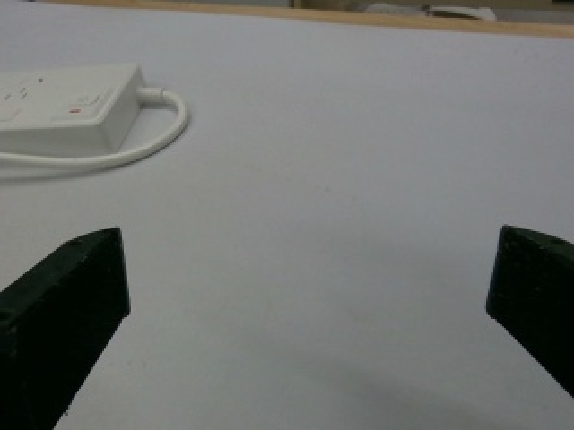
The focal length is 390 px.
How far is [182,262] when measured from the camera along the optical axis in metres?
0.178

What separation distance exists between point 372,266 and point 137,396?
0.105 metres

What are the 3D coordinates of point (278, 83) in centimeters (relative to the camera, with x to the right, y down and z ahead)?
(-0.6, -10.1, 29.8)

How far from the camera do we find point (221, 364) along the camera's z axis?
142mm

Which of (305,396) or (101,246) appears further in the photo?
(305,396)

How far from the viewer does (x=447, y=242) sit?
6.96 inches

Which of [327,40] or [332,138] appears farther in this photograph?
[327,40]

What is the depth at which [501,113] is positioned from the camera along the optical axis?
9.76 inches

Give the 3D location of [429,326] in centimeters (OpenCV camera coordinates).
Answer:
(5.3, 4.2, 14.8)

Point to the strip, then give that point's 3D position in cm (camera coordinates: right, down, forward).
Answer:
(9, 108), at (-18.2, -7.0, 24.7)

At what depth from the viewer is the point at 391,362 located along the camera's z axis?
13.9 centimetres

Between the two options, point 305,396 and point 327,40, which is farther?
point 327,40

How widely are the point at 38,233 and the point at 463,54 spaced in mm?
323

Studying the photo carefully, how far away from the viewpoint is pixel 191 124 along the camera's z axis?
0.264 meters

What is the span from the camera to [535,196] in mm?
194

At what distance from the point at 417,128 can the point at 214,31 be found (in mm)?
249

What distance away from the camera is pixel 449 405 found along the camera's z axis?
128 millimetres

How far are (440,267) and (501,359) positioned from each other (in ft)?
0.136
